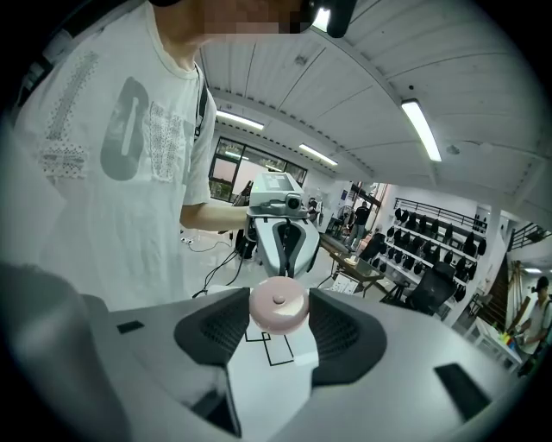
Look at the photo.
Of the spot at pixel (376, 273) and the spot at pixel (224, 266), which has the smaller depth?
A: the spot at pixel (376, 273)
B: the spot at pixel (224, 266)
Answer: A
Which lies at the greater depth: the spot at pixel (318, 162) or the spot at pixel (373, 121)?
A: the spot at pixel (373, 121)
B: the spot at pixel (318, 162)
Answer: B
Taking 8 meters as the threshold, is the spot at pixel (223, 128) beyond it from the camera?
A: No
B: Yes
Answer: A
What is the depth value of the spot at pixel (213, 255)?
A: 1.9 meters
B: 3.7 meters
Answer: A
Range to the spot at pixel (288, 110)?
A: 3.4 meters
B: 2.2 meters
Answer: B
